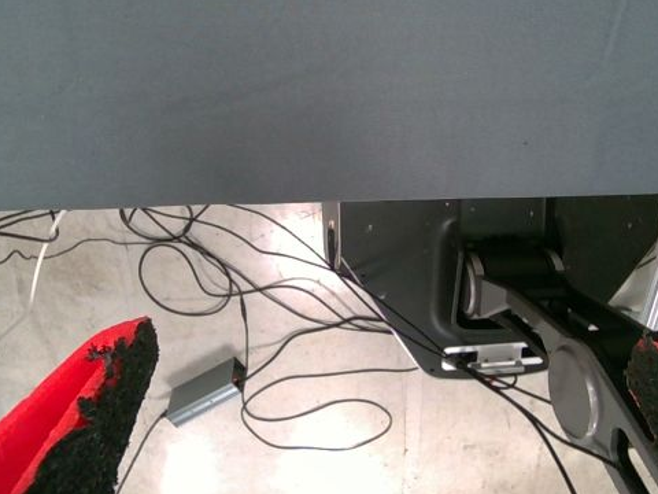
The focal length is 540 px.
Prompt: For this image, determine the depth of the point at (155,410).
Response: 160.2 cm

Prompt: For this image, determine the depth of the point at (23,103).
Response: 25.2 cm

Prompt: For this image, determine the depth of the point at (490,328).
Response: 106.7 cm

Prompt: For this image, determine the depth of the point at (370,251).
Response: 100.9 cm

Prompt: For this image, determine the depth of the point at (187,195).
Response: 28.1 cm

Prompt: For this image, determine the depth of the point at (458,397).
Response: 165.3 cm

